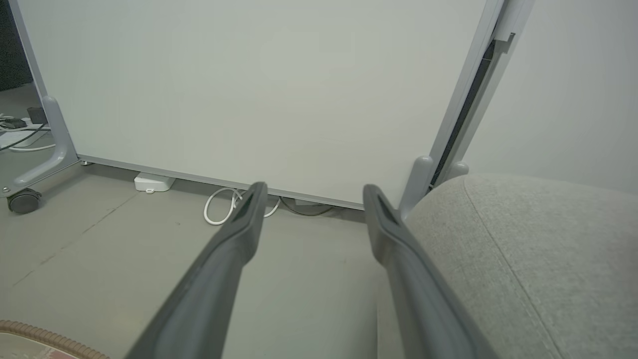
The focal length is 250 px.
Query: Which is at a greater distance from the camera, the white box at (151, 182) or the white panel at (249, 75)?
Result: white box
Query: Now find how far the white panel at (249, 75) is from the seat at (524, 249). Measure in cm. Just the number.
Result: 52.5
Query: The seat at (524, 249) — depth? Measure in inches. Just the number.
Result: 7.0
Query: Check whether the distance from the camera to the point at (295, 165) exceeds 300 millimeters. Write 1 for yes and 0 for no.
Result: 1
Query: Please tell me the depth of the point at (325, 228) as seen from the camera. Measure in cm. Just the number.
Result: 66.9
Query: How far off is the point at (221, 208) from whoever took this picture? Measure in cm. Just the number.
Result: 68.3
